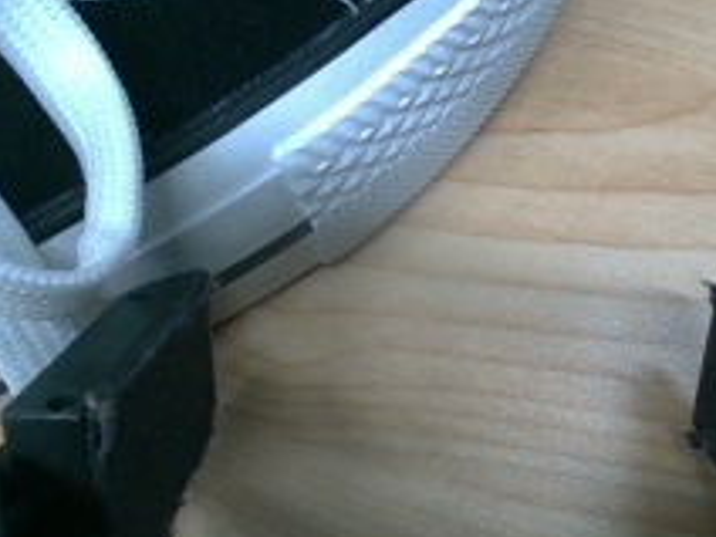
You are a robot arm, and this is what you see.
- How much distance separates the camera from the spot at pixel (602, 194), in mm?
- 125 millimetres or so.
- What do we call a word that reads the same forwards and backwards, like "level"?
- A word like that is called a palindrome.
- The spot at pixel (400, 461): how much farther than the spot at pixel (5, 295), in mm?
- 34 millimetres behind.
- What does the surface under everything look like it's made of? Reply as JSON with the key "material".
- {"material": "wood"}
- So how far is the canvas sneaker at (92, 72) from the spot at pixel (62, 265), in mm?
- Close to 22 millimetres.
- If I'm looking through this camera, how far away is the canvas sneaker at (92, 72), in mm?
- Around 82 millimetres.
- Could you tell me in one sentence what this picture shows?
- A close-up of part of a dark shoe with a white textured rubber sole and a white lace, resting on a pale wood-grain surface between black gripper fingers.
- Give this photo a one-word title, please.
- Sneaker
